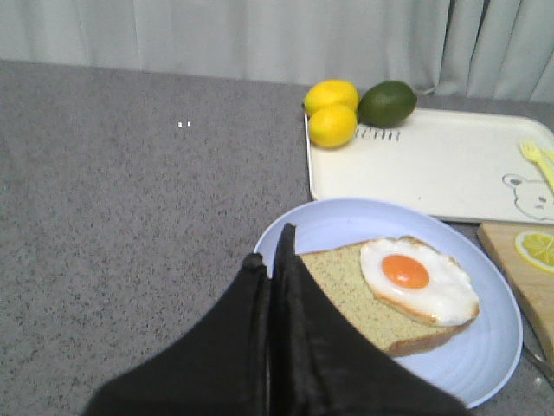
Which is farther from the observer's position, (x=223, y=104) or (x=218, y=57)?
(x=218, y=57)

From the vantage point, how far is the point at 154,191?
0.48 meters

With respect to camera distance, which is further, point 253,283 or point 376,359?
point 253,283

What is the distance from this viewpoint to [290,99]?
0.70 meters

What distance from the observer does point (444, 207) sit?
1.633 feet

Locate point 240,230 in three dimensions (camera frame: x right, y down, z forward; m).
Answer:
(-0.039, 0.044, 0.442)

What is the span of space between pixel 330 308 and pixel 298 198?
403 millimetres

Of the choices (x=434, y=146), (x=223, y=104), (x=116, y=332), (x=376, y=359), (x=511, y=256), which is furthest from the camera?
(x=223, y=104)

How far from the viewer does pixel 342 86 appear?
2.006ft

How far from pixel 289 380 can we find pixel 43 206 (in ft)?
1.47

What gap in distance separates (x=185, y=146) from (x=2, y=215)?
0.716 feet

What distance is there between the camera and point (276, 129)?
2.025 feet

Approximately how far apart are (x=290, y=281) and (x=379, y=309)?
0.27 metres

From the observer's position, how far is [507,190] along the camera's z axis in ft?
1.76

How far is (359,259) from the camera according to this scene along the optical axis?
38.9 cm

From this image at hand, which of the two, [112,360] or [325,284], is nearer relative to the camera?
[112,360]

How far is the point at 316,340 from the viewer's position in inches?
2.99

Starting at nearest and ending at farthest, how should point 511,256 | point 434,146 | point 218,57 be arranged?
point 511,256 → point 434,146 → point 218,57

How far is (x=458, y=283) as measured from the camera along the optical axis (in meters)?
0.37

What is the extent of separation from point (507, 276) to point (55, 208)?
457mm

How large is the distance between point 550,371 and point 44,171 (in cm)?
53.6

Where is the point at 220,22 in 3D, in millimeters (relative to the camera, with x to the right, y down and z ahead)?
(-93, -270, 692)

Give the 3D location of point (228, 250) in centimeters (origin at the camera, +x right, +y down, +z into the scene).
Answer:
(-4.9, 6.0, 41.9)
